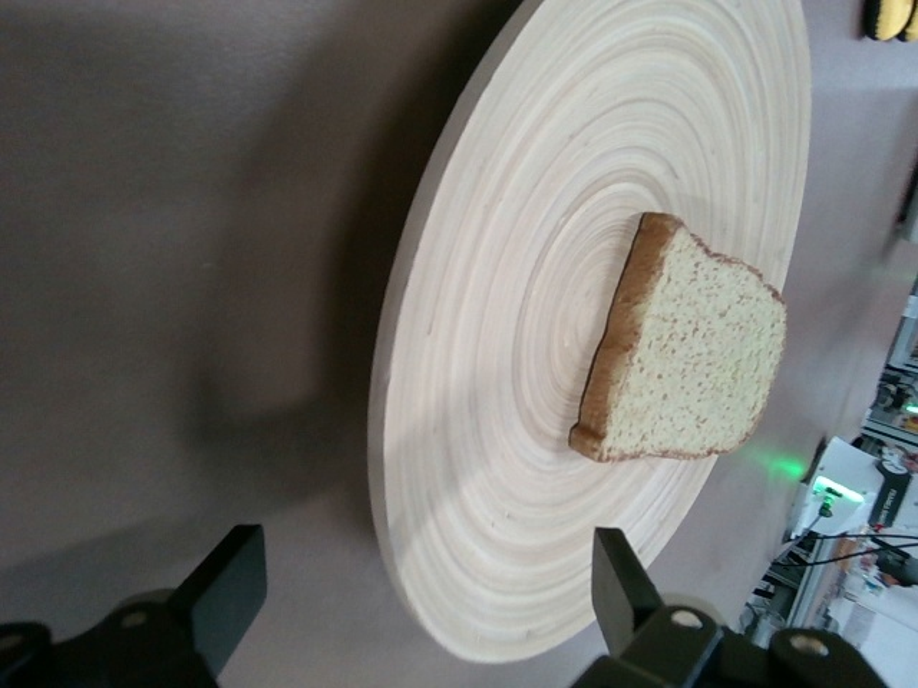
Input: how much left or right till im lined up with the light wooden plate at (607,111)
No need to be exact.
Output: Roughly 63 mm to the right.
Input: how much left or right till im lined up with the bread at (690,351)
No need to be exact.
Output: Roughly 126 mm to the right.
Input: how far forward along the gripper's pointing direction is the bread at (690,351) relative to the finger tips
No need to be exact.
Output: Close to 125 mm.
Input: Along the direction of approach, how far does the light wooden plate lie ahead of the tips? No need to be exact.
Output: Roughly 51 mm ahead of the tips.
Input: Compute the up-down displacement of the bread at (690,351) from the gripper's pointing axis in the tool frame. No need to be exact.
Output: Approximately 51 mm up.
